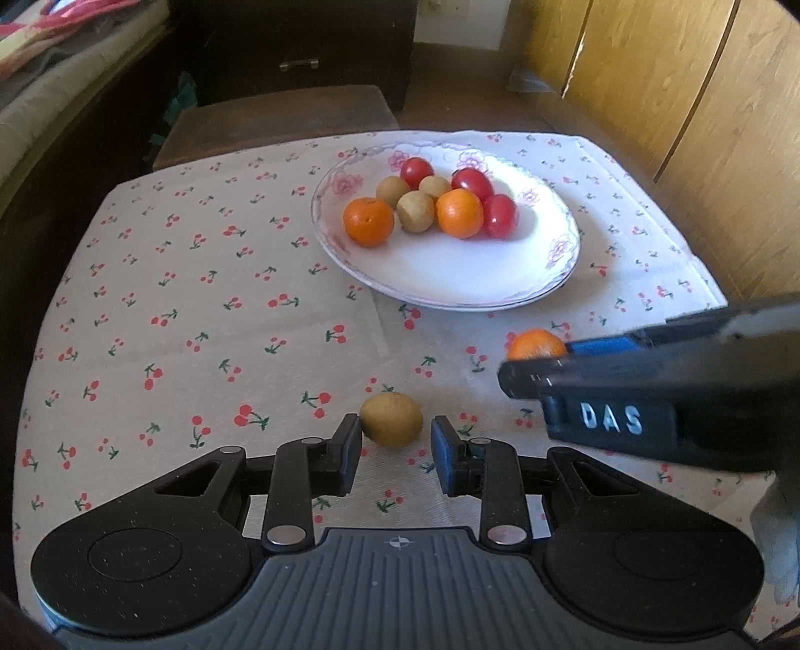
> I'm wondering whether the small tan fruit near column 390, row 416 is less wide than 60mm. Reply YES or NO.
YES
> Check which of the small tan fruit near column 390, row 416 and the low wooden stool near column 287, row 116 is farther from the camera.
The low wooden stool is the more distant one.
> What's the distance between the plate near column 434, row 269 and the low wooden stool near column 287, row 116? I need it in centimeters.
Looks like 29cm.
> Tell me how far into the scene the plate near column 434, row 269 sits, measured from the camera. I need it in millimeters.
245mm or so.
